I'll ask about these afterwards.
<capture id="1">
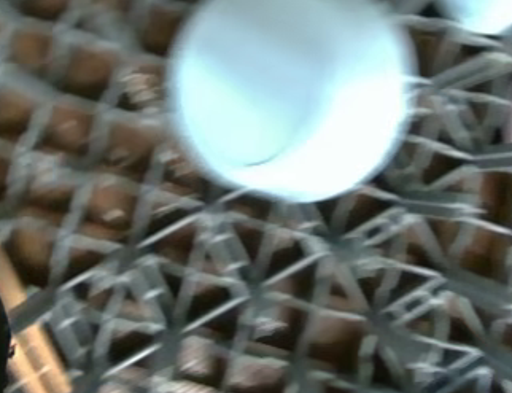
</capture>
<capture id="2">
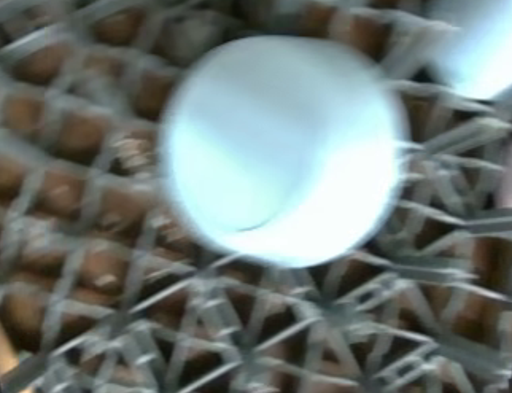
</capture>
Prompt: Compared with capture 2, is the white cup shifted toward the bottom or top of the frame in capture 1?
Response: top

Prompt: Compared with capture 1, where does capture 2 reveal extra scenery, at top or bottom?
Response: top

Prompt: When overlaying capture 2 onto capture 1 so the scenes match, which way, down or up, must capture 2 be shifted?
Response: up

